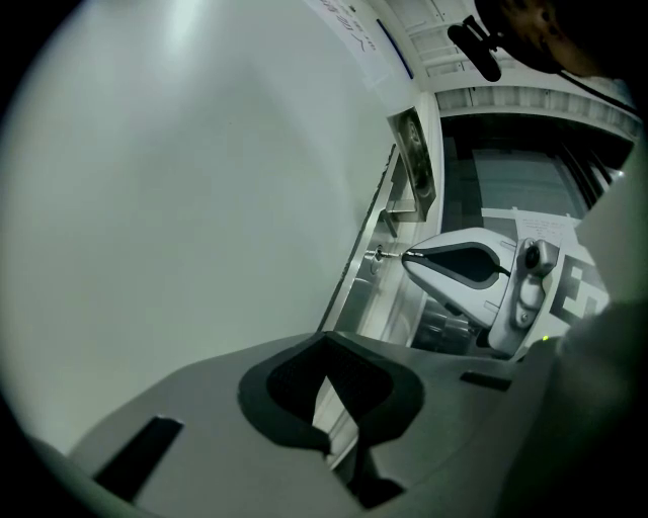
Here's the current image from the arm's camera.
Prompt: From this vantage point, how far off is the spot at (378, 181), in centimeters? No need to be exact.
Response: About 19 cm.

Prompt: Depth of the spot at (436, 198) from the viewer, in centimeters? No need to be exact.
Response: About 30 cm.

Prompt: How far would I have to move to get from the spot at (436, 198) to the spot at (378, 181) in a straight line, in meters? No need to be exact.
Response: About 0.23 m.

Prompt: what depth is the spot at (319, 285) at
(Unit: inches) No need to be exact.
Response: About 5 in.

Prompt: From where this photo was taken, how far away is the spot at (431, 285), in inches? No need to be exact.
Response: About 5 in.

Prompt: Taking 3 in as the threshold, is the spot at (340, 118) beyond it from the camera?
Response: Yes.

